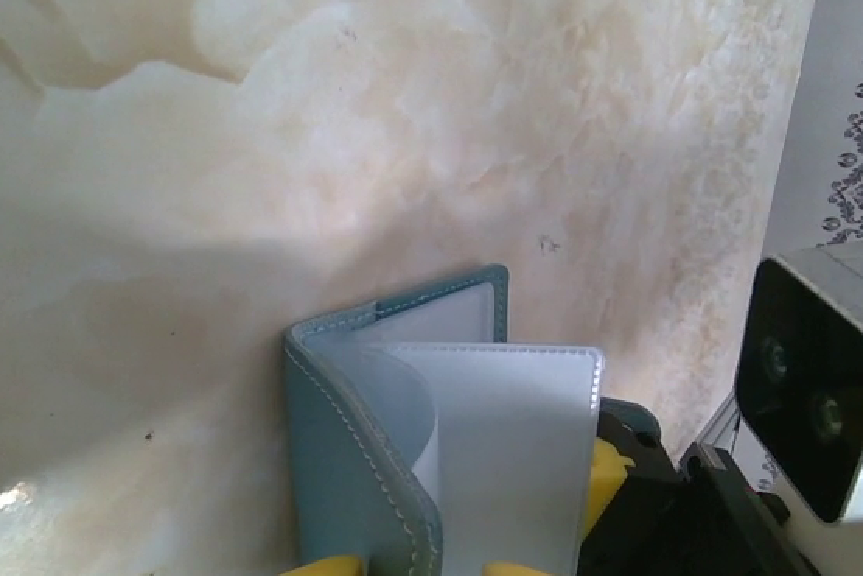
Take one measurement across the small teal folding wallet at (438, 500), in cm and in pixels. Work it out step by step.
True size ≈ 6.6 cm
Opposite edges: (298, 510), (586, 490)
Size in the image = sqrt((586 - 298)^2 + (510 - 490)^2) = 289 px
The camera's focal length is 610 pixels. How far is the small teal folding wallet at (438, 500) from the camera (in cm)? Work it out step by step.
Distance from the camera = focal length * true size / size in the image = 610 * 6.6 / 289 = 13.9 cm
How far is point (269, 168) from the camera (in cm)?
12.0
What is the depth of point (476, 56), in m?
0.16
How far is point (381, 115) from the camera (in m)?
0.14
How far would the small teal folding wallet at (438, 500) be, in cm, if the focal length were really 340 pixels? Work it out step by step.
Distance from the camera = focal length * true size / size in the image = 340 * 6.6 / 289 = 7.8 cm
